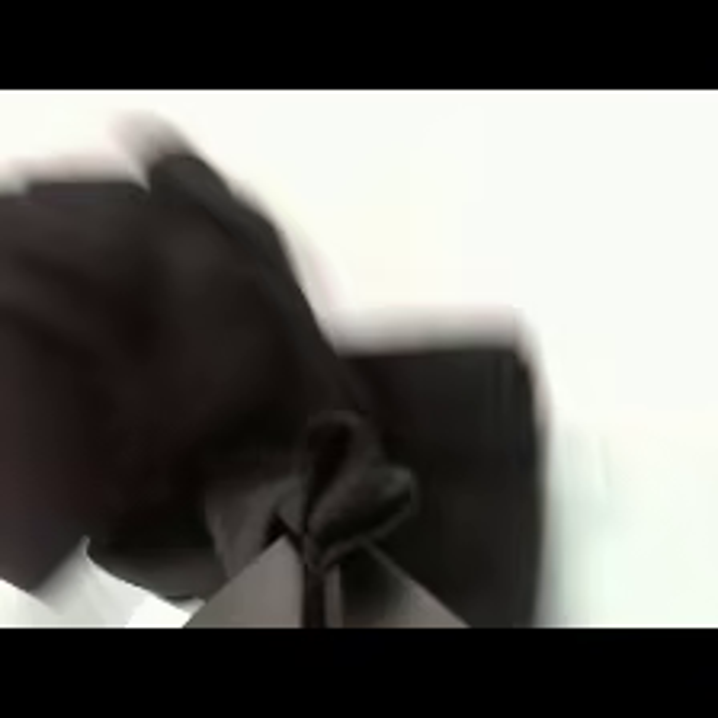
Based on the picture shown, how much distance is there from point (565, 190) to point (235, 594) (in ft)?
0.63

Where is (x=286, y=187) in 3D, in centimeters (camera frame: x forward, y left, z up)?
(34.7, 1.2, 10.0)

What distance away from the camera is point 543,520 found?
290mm

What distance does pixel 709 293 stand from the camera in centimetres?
23.9

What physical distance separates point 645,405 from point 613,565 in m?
0.06

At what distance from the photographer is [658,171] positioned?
239 millimetres

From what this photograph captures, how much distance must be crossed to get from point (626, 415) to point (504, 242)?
0.08 metres

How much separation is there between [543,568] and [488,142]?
0.17 m

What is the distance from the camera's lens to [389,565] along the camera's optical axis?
16.0 centimetres

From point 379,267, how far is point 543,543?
13.3 centimetres

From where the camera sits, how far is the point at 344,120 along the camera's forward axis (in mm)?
324

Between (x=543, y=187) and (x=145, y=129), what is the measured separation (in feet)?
0.77

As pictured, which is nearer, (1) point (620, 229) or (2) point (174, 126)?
(1) point (620, 229)

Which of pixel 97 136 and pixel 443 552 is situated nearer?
pixel 443 552

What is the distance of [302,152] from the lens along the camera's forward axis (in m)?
0.34

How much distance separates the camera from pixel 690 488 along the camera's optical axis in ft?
0.84

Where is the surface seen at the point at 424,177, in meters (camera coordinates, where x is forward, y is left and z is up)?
(0.300, -0.046, 0.090)

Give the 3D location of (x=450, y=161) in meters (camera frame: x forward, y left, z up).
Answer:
(0.291, -0.055, 0.094)

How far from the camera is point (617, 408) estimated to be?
0.27 m

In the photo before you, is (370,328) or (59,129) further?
(59,129)

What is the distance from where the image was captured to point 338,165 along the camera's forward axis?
32.8 cm
